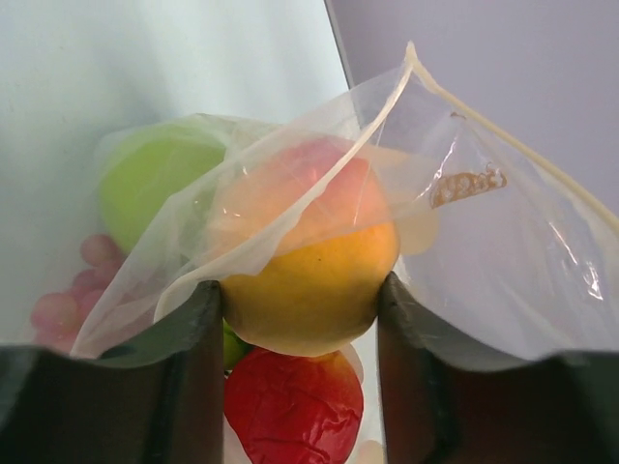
1. How far back from the lens is pixel <247, 63>?
296 mm, roughly.
2. Find the depth of pixel <73, 152>.
Approximately 197 mm.
3. Where along the depth axis is pixel <489, 446>, counting from the camera?
The depth is 38 mm.
4. Compute the depth of pixel <62, 61> in camera coordinates.
I'd say 194 mm.
5. How far does pixel <335, 277> lie from the point of view of this shot?
Its depth is about 115 mm.
